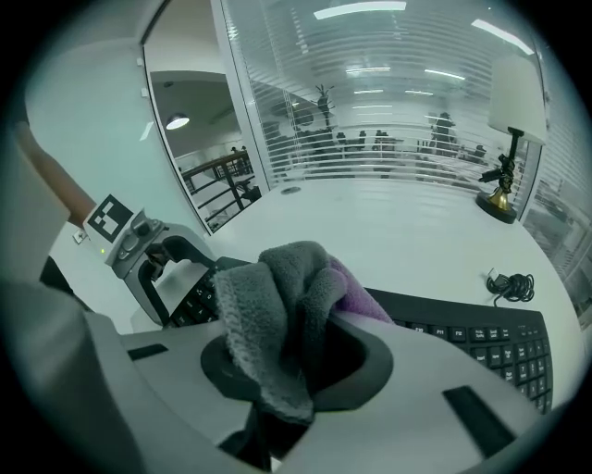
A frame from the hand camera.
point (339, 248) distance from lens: 196 mm
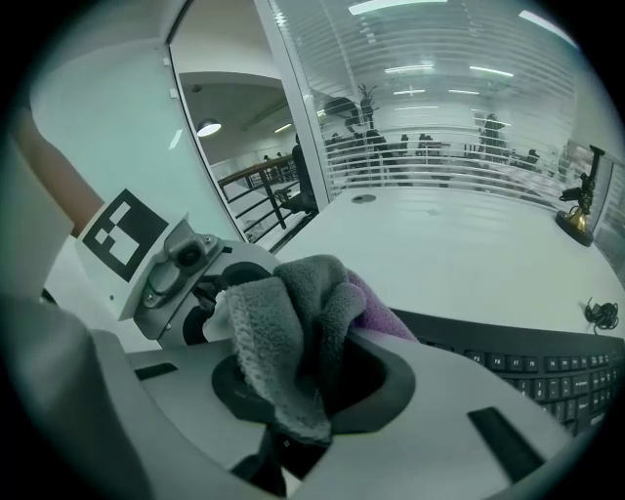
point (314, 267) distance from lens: 97 mm
